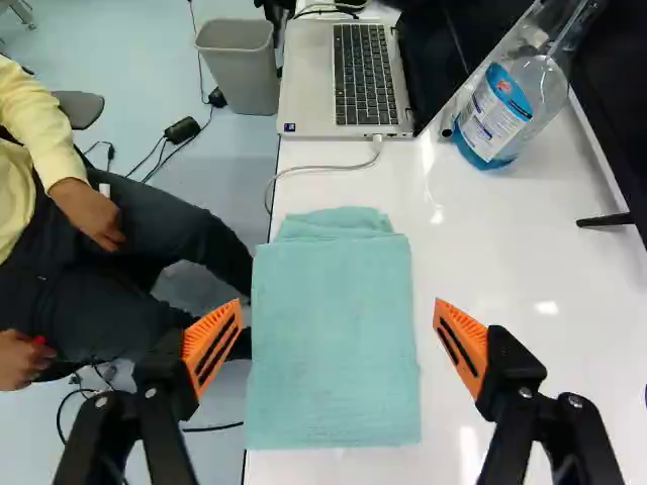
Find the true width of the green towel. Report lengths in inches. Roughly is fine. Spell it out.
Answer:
seven inches
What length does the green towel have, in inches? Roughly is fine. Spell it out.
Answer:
eleven inches
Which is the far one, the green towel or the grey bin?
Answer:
the grey bin
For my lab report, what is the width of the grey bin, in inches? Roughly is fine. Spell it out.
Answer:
thirteen inches
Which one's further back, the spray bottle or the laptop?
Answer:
the laptop
